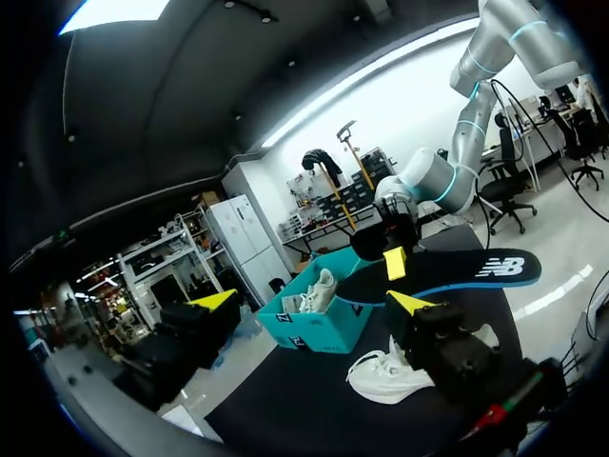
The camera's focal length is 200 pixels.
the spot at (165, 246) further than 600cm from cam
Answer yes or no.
No

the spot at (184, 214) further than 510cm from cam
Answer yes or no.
No

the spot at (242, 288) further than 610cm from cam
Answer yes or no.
No

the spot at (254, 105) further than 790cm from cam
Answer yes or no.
No

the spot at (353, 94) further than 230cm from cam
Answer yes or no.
Yes

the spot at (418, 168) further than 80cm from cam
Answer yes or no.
No

